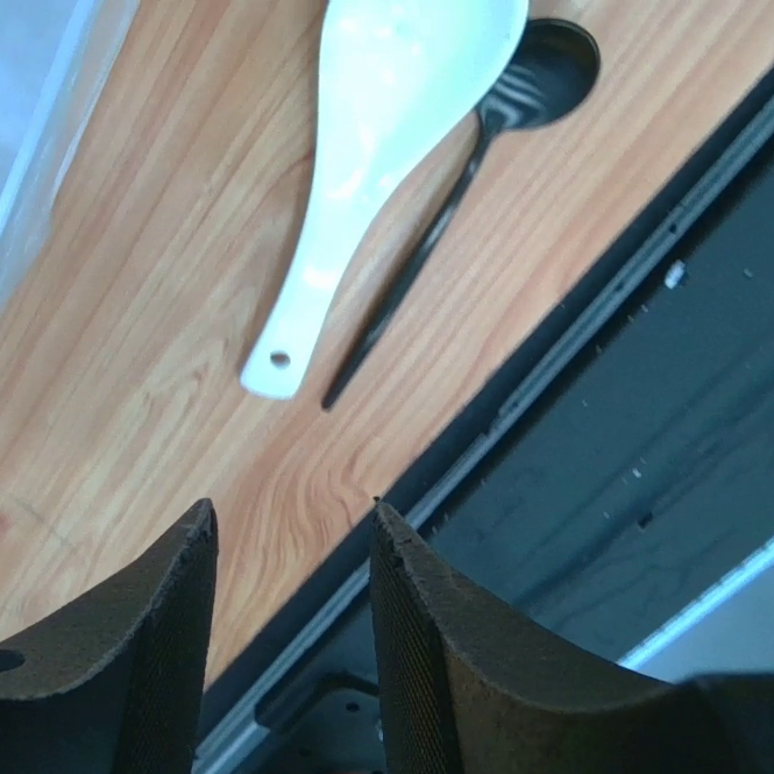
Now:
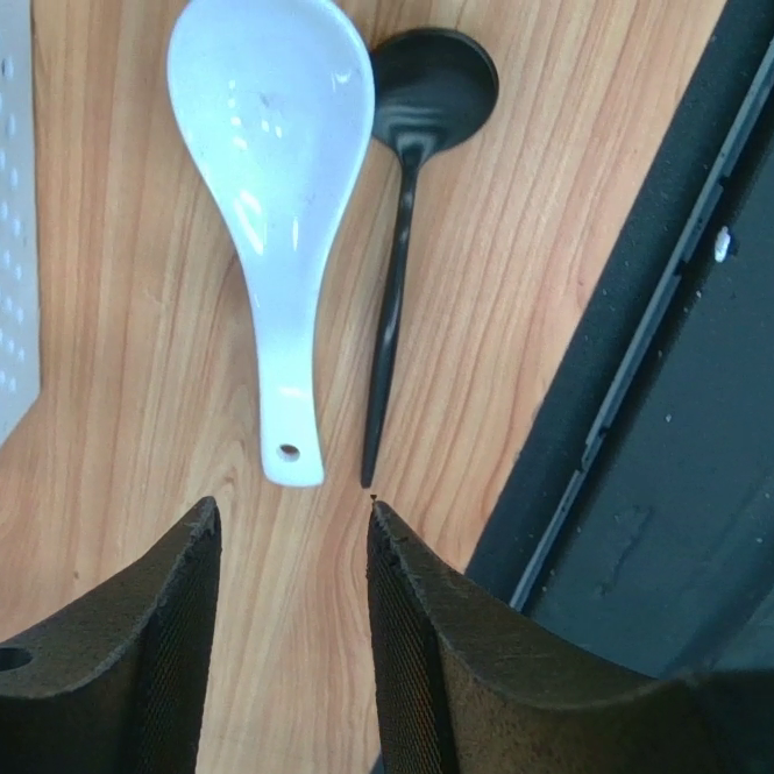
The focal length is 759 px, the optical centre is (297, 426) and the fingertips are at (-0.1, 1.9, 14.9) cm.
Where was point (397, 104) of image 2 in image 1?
[512, 74]
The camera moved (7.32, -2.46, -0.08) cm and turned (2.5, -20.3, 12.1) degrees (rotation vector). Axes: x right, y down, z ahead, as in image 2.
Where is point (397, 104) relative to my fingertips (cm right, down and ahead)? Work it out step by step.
Match in image 1: (512, 74)
Lens distortion: small
With the camera's turn undone = (512, 74) rotated by (-2.5, 20.3, -12.1) degrees = (744, -13)
Shift in x = 744 − 397 = 347 px
Pixels from centre = 744 − 297 = 447 px
Depth = (focal length × move right − pixels from centre × move ahead) / shift = (759 × 7.32 − 447 × (-0.08)) / 347 = (5555.88 − (-35.76)) / 347 = 5591.64 / 347 = 16.1 cm
Right of the camera = (x − centre x) × depth / focal length = (397 − 297) × 16.1 / 759 = 2.1 cm
Down from the camera = (y − centre y) × depth / focal length = (104 − 426) × 16.1 / 759 = -6.8 cm
Offset = (right, down, depth) − fingertips = (2.1, -6.8, 16.1) − (-0.1, 1.9, 14.9) = (2.2, -8.7, 1.2) cm
Between the fingers? no
